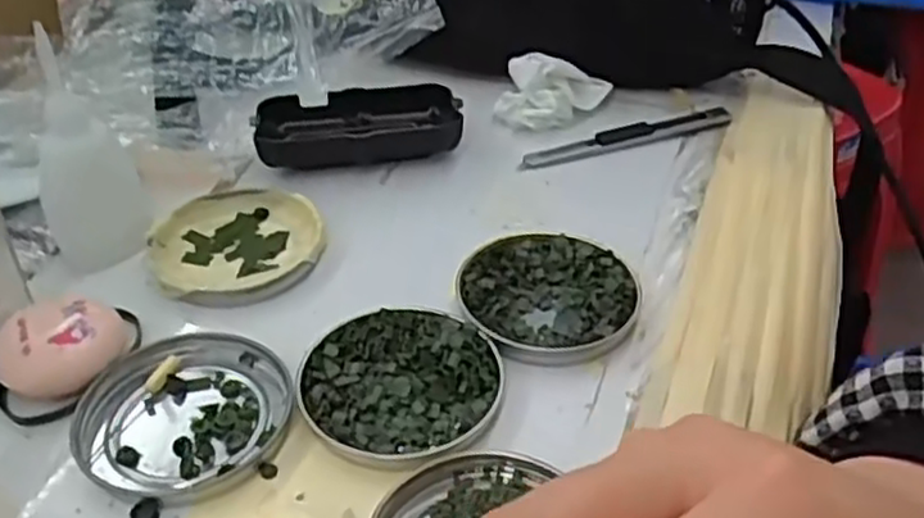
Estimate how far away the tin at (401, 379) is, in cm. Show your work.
Opposite edges: (296, 388), (503, 388)
Real size ~ 8.2 cm
Size in the image = 503 - 296 = 207 px
Focal length ~ 870 px
Distance = focal length * real size / size in the image = 870 * 8.2 / 207 = 34.5 cm
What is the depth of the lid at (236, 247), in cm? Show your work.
Opposite edges: (148, 258), (325, 236)
Real size ~ 8.5 cm
Size in the image = sqrt((325 - 148)**2 + (258 - 236)**2) = 178 px
Distance = focal length * real size / size in the image = 870 * 8.5 / 178 = 41.5 cm
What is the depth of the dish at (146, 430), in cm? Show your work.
Opposite edges: (72, 418), (290, 418)
Real size ~ 8.3 cm
Size in the image = 290 - 72 = 218 px
Distance = focal length * real size / size in the image = 870 * 8.3 / 218 = 33.1 cm
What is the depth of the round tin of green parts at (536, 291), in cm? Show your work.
Opposite edges: (456, 299), (641, 299)
Real size ~ 8.2 cm
Size in the image = 641 - 456 = 185 px
Distance = focal length * real size / size in the image = 870 * 8.2 / 185 = 38.6 cm
